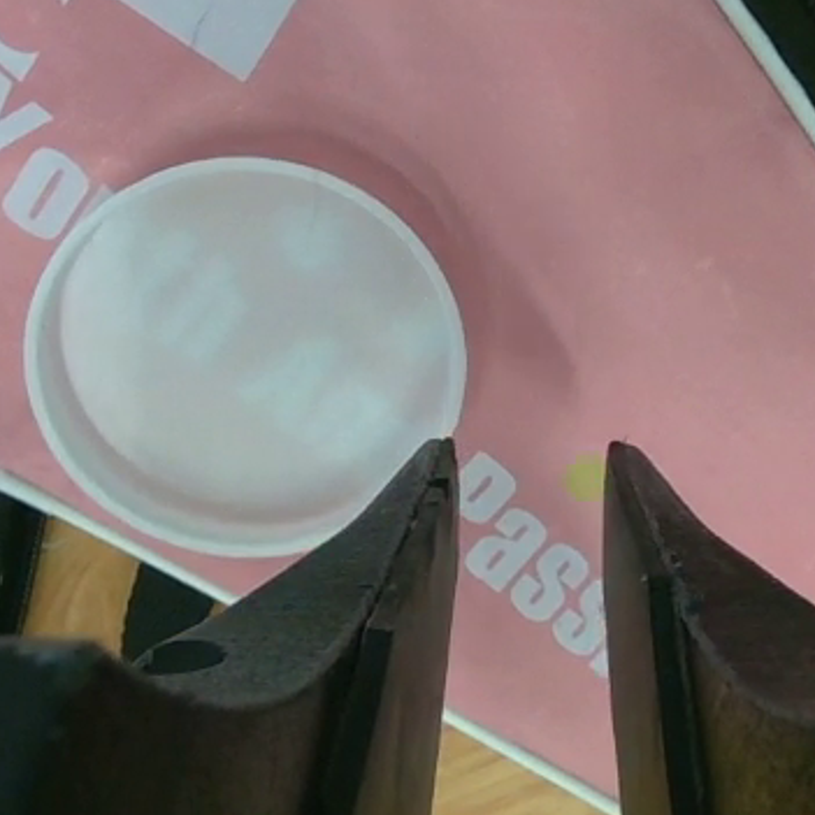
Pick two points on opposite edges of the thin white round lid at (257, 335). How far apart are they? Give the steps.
Physical span ≈ 7.0 cm
Edges: (82, 486), (396, 216)
Span in the image = √((396 - 82)² + (486 - 216)²) = 414 px
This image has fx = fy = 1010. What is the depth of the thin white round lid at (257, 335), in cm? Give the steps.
Distance = focal length × physical span / span in the image = 1010 × 7.0 / 414 = 17.1 cm
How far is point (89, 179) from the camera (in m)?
0.155
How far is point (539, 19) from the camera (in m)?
0.147
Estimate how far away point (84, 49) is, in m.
0.148
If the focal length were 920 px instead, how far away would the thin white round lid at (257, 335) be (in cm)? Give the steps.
Distance = focal length × physical span / span in the image = 920 × 7.0 / 414 = 15.6 cm
